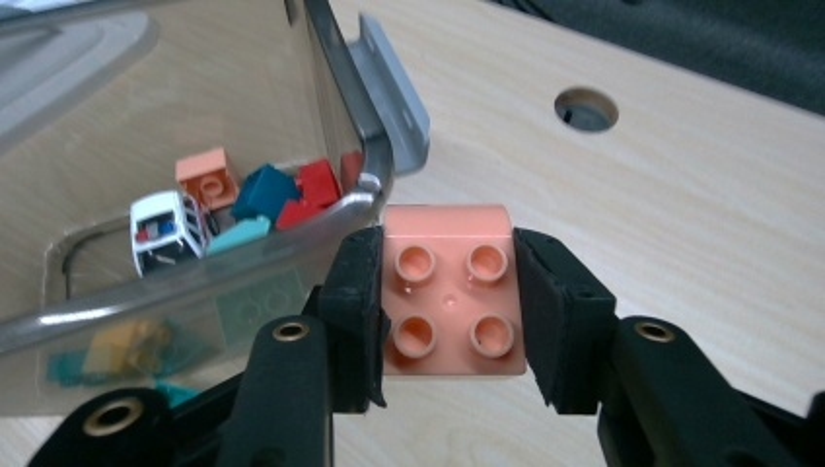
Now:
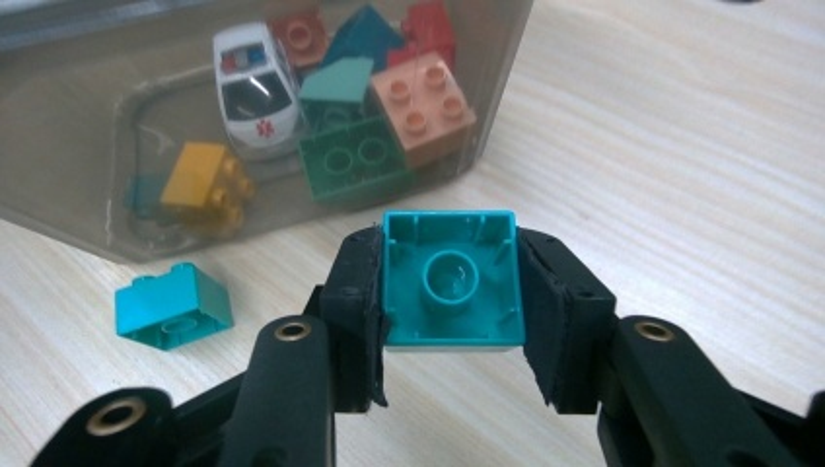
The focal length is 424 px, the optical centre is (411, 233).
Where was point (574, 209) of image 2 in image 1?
hidden
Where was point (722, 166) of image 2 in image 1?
hidden
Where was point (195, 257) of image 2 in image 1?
hidden
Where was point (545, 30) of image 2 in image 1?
[431, 161]
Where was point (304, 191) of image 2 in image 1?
[210, 345]
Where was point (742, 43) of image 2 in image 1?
[588, 171]
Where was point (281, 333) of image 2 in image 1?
on the gripper
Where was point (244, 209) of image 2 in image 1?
[159, 363]
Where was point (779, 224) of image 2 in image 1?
hidden
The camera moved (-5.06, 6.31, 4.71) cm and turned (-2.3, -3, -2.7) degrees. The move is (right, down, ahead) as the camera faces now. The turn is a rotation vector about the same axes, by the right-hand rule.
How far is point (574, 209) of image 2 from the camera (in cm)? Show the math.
Match in image 1: hidden, so can't triangulate
Depth: about 20.7 cm
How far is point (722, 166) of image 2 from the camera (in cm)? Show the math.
Match in image 1: hidden, so can't triangulate
Depth: about 21.3 cm
